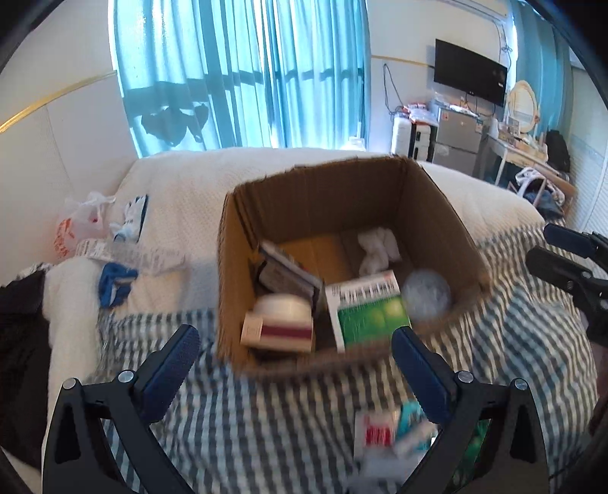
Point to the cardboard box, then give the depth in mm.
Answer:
[323, 197], 321 mm

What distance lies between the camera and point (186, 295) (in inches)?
14.16

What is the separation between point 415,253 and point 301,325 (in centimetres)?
20.7

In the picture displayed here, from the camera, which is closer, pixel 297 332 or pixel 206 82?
pixel 297 332

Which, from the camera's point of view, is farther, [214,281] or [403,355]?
[214,281]

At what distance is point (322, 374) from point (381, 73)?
6.721ft

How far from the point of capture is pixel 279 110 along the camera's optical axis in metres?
1.734

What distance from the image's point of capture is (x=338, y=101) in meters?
1.655

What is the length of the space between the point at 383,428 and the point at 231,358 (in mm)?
200

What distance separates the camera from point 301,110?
1742 mm

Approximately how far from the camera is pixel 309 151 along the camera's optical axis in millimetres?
602

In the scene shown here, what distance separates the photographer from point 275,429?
20.3 cm

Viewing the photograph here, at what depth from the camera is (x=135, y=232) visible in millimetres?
448

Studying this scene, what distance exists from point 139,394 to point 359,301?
22.9cm

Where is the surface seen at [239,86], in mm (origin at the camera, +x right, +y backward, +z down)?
(-400, -1292, -1228)

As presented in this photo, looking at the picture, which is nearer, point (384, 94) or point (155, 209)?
point (155, 209)

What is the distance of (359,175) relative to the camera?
29.8 cm

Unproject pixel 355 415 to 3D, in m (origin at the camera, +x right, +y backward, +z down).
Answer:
(0.071, -0.228, 0.186)
